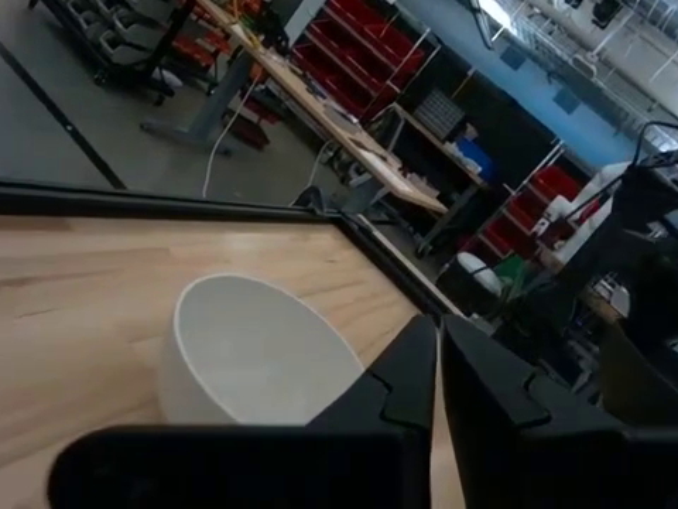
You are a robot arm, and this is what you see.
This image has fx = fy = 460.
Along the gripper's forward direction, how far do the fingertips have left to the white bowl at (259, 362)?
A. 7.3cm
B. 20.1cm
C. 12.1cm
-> B. 20.1cm
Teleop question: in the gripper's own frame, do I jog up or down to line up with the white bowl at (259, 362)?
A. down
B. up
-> A. down
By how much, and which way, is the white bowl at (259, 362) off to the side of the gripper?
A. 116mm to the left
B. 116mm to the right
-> A. 116mm to the left
